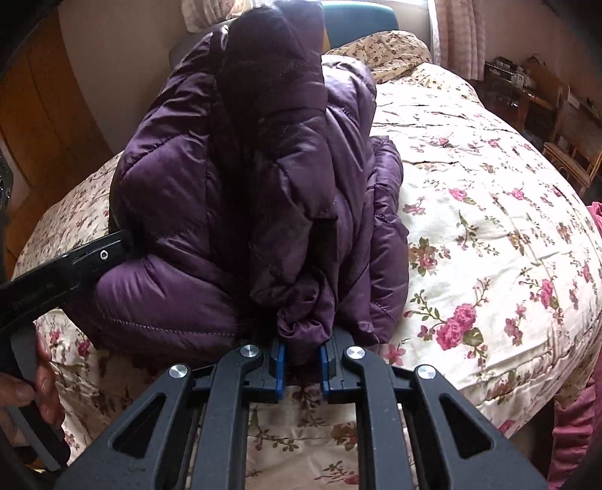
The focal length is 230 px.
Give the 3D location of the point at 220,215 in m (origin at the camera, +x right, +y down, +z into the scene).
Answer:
(-0.038, -0.017, 0.104)

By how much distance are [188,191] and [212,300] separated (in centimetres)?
5.3

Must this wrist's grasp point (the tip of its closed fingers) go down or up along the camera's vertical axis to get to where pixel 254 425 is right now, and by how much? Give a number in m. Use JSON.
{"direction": "down", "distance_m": 0.057}

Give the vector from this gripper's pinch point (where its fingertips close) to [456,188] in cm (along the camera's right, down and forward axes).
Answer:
(14.2, -9.5, 4.4)

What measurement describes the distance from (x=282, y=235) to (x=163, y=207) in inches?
2.41

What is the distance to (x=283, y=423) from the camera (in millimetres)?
97

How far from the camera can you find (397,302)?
11.3 cm

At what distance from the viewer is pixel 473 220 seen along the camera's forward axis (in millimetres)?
147

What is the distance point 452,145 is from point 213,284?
303 millimetres

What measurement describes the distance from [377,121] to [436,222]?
20.3 centimetres

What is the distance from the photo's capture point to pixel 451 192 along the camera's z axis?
17.0 centimetres

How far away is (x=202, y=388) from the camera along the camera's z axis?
6.6cm

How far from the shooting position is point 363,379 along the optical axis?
0.222 feet

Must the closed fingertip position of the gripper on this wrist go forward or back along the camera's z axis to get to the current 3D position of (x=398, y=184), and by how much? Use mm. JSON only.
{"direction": "forward", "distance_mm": 24}

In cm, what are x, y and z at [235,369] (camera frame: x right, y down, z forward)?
(-2.3, 4.1, 7.1)

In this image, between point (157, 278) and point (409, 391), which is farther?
point (157, 278)

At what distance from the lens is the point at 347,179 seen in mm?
100

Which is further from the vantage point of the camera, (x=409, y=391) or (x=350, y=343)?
(x=350, y=343)

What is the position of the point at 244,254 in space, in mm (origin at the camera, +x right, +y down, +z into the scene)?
(-27, 1, 107)

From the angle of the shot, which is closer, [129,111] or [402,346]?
[402,346]

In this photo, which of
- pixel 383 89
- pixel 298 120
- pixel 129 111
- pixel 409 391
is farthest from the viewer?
pixel 129 111

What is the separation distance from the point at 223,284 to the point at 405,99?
443 mm

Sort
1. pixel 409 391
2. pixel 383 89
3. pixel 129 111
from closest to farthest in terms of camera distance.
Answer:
1. pixel 409 391
2. pixel 383 89
3. pixel 129 111

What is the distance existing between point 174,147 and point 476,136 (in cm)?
36.5

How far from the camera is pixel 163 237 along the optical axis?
3.84 inches

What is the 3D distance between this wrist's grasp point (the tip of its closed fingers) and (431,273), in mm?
85

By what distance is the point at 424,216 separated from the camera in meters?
0.157
